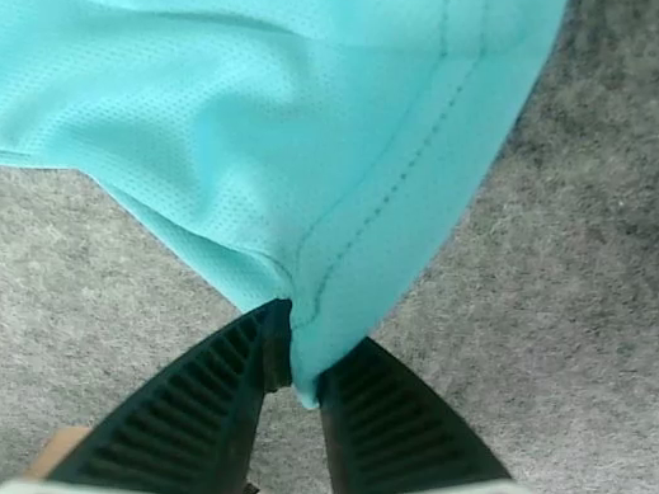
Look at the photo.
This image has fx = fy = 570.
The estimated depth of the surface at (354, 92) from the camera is 131 mm.
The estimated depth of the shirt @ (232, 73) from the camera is 129 mm.
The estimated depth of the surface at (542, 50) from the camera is 125 mm.
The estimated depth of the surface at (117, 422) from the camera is 92 mm.
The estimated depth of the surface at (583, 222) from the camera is 156 mm.
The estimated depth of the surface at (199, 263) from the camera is 154 mm.
